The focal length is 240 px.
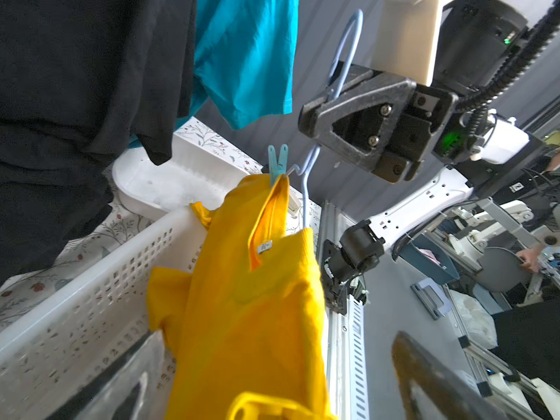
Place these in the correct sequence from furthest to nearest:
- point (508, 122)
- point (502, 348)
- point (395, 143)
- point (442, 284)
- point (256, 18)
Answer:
1. point (502, 348)
2. point (442, 284)
3. point (508, 122)
4. point (256, 18)
5. point (395, 143)

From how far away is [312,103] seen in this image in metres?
0.149

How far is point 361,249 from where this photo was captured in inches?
19.62

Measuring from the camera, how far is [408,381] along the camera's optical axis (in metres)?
0.084

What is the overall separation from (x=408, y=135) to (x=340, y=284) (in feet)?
1.427

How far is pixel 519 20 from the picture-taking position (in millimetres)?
185

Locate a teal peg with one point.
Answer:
(276, 161)

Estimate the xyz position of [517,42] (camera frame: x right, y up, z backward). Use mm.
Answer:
(191, 126, -194)

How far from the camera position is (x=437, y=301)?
0.716m

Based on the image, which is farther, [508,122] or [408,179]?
[508,122]

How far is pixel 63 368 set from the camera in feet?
0.740

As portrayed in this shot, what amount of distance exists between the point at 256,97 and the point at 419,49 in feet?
0.692

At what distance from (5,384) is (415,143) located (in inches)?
13.81

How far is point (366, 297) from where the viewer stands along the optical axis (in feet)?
1.963

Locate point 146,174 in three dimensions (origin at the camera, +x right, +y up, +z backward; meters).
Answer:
(-0.262, 0.066, -0.454)

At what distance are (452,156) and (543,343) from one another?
4.203 ft

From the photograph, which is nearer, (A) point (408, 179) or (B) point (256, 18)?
(A) point (408, 179)

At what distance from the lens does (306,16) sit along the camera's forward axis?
60.0 cm

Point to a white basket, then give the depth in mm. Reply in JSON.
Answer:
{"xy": [103, 287], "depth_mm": 232}
